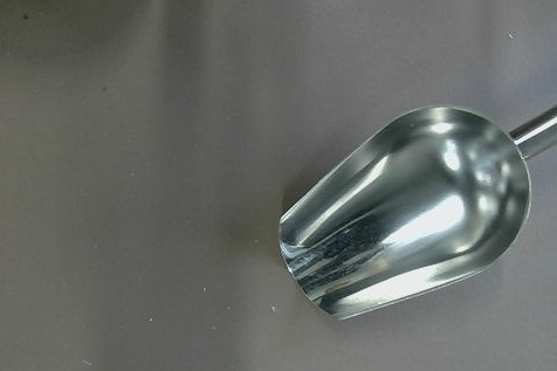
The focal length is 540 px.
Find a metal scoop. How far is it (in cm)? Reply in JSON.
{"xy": [410, 210], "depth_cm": 31.5}
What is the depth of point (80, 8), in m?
0.332
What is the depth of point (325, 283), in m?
0.321
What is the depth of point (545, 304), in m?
0.340
